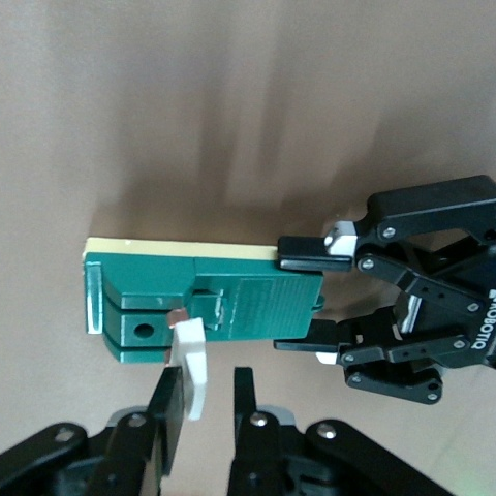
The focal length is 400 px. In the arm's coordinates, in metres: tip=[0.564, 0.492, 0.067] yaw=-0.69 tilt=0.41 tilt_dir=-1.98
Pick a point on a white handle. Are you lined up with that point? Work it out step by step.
White handle: at (192, 366)
Where the gripper would land: (201, 325)
Error right in the picture ~ -0.005 m
Error up in the picture ~ 0.019 m, after correcting for the viewing angle (in raw pixels, the point is below the landing spot)
Picture right, in the arm's axes = (cos(yaw), sin(yaw)) = (cos(-0.69), sin(-0.69)) = (0.771, -0.637)
Picture up, in the arm's axes = (-sin(yaw), cos(yaw)) = (0.637, 0.771)
Move = error right * picture right + error up * picture up = -0.005 * (0.771, -0.637) + 0.019 * (0.637, 0.771) = (0.008, 0.018) m
Goal = tip + move = (0.564, 0.492) + (0.008, 0.018) = (0.572, 0.510) m
Length of the move = sqrt(0.008**2 + 0.018**2) = 0.01970 m
Lined up (within 0.02 m)? 0.01970 < 0.02, so yes
